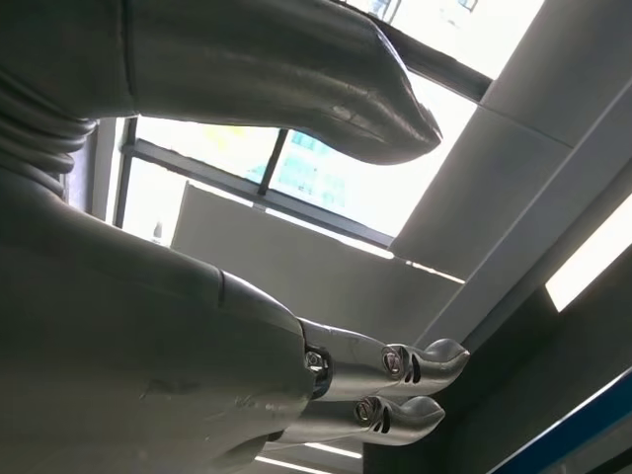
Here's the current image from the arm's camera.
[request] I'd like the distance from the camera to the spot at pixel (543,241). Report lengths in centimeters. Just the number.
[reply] 262.0
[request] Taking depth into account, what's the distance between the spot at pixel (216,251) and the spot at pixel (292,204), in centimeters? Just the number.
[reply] 68.8
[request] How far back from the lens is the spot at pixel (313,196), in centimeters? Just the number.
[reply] 301.7
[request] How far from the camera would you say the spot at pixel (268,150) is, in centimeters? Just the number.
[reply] 282.0
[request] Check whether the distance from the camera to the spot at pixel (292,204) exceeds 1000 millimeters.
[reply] Yes
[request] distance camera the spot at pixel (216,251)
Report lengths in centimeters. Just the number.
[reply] 322.7
